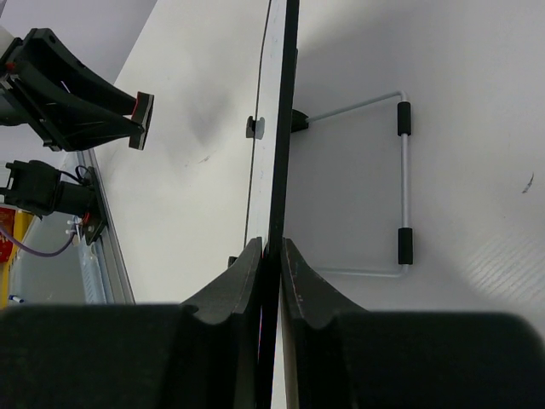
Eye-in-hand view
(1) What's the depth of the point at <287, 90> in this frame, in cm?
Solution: It's 12.3 cm away.
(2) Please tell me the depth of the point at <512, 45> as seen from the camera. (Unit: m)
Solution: 0.229 m, roughly.
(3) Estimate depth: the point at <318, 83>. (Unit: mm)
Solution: 342 mm, roughly.
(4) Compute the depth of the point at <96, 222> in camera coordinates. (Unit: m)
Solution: Roughly 0.632 m.
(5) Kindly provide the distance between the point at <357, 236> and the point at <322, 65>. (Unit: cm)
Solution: I'd say 18.9 cm.
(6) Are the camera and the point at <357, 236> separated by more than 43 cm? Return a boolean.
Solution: false
